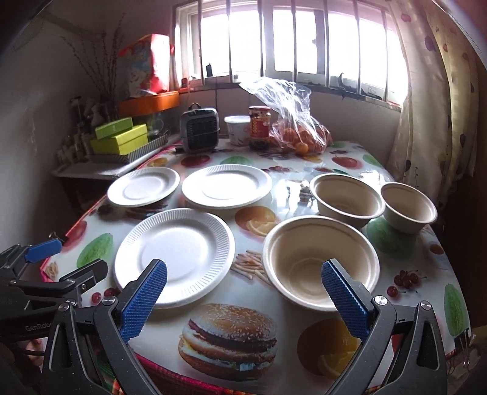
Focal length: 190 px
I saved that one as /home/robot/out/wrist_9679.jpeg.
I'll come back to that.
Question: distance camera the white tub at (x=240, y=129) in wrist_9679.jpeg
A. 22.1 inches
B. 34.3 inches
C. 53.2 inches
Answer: A. 22.1 inches

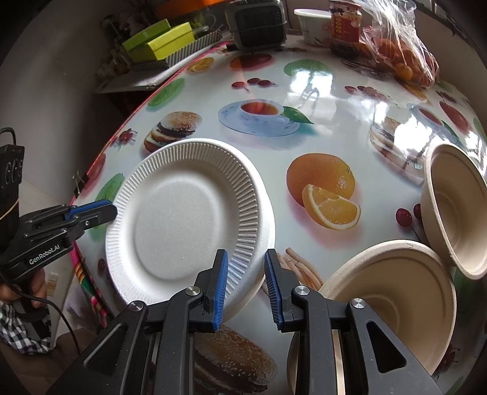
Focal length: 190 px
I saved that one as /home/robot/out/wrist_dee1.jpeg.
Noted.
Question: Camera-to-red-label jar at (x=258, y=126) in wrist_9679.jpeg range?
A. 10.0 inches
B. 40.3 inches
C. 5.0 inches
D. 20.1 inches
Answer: D. 20.1 inches

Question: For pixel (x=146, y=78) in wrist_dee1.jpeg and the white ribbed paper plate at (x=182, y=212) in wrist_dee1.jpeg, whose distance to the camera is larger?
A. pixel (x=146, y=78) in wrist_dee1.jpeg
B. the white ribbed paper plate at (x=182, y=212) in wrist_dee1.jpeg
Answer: A. pixel (x=146, y=78) in wrist_dee1.jpeg

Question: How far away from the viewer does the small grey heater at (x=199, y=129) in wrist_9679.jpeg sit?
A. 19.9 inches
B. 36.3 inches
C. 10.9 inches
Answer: A. 19.9 inches

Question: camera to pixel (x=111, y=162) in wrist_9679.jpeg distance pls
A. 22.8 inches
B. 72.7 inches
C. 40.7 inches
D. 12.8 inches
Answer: A. 22.8 inches

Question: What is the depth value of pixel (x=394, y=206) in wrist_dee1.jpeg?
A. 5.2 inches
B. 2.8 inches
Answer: A. 5.2 inches

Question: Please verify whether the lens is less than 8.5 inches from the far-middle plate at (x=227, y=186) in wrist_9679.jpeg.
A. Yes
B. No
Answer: B. No

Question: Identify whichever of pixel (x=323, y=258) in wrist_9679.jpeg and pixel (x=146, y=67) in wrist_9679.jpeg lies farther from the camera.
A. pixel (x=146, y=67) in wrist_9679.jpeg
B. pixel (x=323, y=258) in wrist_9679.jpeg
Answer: A. pixel (x=146, y=67) in wrist_9679.jpeg

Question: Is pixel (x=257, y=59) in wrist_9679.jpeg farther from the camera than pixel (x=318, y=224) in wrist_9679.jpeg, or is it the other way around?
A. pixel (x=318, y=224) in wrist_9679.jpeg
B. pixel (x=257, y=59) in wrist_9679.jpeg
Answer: B. pixel (x=257, y=59) in wrist_9679.jpeg

